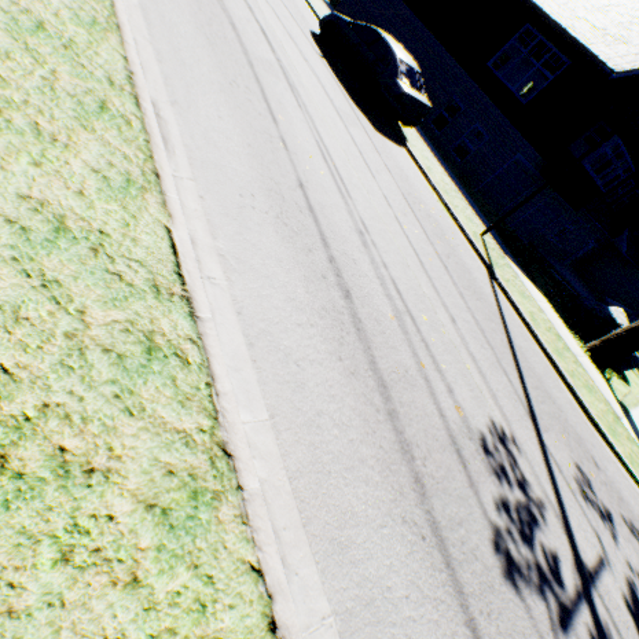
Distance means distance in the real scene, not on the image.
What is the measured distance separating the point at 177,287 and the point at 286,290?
1.40m

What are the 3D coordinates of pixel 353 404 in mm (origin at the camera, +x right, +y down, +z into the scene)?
(339, 806, 4360)

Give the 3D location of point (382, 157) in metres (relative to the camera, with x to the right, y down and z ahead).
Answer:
(1.56, -4.01, 10.45)

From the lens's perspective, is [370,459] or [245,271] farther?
[245,271]

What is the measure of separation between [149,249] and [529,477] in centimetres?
548

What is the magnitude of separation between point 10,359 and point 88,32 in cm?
419

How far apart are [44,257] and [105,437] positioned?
1260 millimetres

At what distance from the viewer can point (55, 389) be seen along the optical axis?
2506 mm

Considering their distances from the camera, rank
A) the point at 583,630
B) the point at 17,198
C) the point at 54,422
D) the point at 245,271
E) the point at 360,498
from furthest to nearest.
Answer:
the point at 583,630 > the point at 245,271 > the point at 360,498 > the point at 17,198 > the point at 54,422

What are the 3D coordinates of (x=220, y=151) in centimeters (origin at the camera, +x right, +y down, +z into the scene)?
(-124, -212, 538)

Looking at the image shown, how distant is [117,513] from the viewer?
2393 mm

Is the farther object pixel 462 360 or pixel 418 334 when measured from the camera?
pixel 462 360

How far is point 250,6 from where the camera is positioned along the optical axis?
34.1ft

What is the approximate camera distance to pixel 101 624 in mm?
2120

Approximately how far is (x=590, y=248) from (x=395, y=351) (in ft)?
105

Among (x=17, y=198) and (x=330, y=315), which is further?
(x=330, y=315)

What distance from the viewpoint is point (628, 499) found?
8053 mm

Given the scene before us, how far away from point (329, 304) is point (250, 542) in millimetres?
2789

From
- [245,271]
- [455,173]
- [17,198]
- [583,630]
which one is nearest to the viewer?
[17,198]

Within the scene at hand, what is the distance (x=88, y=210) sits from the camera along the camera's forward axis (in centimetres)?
333

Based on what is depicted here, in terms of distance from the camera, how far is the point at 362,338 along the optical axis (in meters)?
5.13

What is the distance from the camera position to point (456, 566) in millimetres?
4069

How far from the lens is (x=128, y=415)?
2.70 metres
